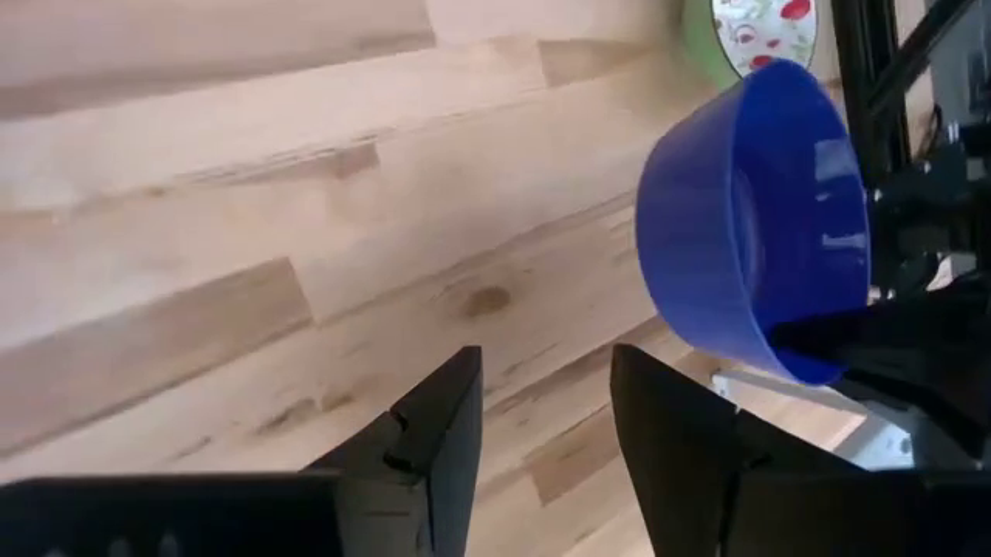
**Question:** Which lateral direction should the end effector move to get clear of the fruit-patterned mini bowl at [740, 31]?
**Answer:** Left

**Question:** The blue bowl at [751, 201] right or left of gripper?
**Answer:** Right

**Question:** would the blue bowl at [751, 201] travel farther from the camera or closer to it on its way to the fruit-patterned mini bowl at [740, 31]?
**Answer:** Farther

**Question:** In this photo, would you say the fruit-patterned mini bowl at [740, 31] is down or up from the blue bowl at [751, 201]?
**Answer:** Up

